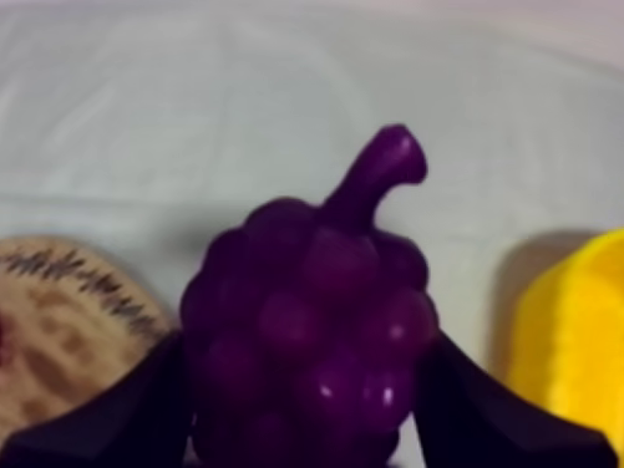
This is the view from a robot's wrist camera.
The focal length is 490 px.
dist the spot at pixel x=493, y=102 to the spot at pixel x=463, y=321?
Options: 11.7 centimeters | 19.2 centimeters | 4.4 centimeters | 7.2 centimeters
19.2 centimeters
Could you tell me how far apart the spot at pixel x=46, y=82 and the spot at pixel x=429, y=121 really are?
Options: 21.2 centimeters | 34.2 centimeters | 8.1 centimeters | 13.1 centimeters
34.2 centimeters
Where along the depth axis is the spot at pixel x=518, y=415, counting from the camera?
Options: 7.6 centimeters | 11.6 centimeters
7.6 centimeters
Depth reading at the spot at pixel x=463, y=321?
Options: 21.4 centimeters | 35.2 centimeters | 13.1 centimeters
35.2 centimeters
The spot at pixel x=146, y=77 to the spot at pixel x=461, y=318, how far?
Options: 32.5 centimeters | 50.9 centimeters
32.5 centimeters
